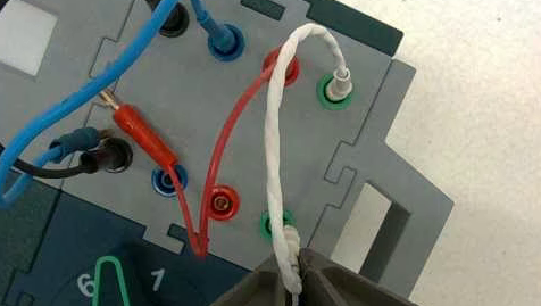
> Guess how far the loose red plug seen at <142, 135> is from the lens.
0.179m
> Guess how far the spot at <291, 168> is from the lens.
0.190m
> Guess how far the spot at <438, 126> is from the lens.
0.276m
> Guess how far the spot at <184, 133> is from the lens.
0.188m
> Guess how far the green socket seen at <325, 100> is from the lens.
0.188m
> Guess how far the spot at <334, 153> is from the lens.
0.190m
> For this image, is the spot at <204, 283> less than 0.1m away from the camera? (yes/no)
no
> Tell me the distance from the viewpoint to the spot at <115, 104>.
0.183m
